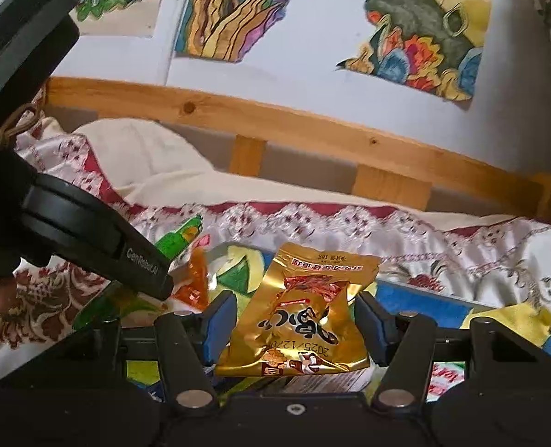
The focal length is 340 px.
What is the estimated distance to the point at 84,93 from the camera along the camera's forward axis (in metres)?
0.527

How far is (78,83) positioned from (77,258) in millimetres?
586

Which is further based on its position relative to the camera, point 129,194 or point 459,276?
point 129,194

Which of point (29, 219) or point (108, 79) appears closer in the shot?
point (29, 219)

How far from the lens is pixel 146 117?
520 millimetres

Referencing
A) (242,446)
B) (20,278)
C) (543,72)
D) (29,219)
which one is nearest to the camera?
(242,446)

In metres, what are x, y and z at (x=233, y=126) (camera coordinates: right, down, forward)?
(-0.064, -0.146, 0.506)

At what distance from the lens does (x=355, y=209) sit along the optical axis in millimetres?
423

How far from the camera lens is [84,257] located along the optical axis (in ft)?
0.338

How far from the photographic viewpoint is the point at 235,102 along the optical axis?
19.57 inches

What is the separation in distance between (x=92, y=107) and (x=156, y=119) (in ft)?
0.463

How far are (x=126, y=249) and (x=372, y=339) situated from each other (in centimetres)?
9.2

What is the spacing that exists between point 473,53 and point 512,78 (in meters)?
0.085

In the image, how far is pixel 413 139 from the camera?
1.564 ft

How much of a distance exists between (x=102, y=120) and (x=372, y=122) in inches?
17.50

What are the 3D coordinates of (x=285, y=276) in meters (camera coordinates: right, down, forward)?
(0.005, 0.025, 0.163)

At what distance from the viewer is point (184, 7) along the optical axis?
0.517 metres

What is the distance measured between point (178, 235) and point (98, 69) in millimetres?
530

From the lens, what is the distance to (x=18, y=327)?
0.219 meters

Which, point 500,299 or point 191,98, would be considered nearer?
point 500,299

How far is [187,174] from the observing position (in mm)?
475

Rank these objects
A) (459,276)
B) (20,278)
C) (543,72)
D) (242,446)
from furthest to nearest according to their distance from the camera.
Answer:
(543,72) > (459,276) > (20,278) > (242,446)

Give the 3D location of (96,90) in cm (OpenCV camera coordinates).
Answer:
(-32.3, -23.3, 52.4)
